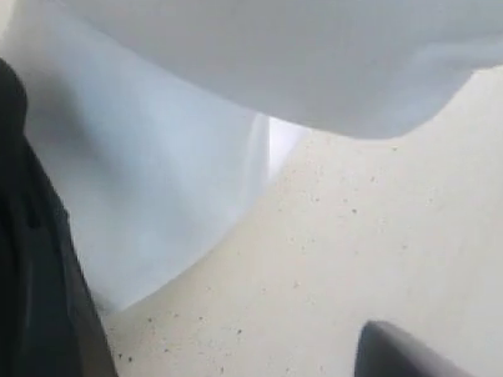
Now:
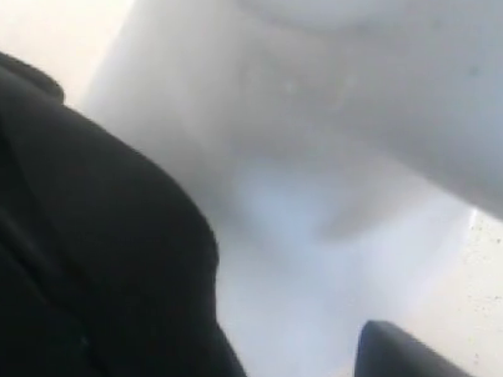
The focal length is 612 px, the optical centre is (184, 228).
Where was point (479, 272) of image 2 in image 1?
[302, 225]
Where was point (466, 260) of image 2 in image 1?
[292, 216]
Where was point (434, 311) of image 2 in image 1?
[266, 252]
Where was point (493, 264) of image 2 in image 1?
[313, 219]
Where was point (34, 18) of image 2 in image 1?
out of view
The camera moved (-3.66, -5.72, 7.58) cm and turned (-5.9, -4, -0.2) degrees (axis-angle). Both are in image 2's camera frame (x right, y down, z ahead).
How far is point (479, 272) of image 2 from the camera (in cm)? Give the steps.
In image 1: (302, 225)
Lens distortion: small
Corrected for the turn = (302, 225) rotated by (5.9, 4, 0.2) degrees = (348, 162)
Parallax in x = 348 - 479 = -131 px
Pixels from centre = 348 - 184 = 164 px
Depth = (focal length * move right - pixels from centre * move ahead) / parallax = (612 * (-3.66) - 164 * 7.58) / (-131) = (-2239.92 - 1243.12) / (-131) = -3483.04 / (-131) = 26.6 cm
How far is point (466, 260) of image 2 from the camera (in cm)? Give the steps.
In image 1: (292, 216)
Lens distortion: small
Corrected for the turn = (292, 216) rotated by (5.9, 4, 0.2) degrees = (338, 152)
Parallax in x = 338 - 466 = -128 px
Pixels from centre = 338 - 184 = 154 px
Depth = (focal length * move right - pixels from centre * move ahead) / parallax = (612 * (-3.66) - 154 * 7.58) / (-128) = (-2239.92 - 1167.32) / (-128) = -3407.24 / (-128) = 26.6 cm
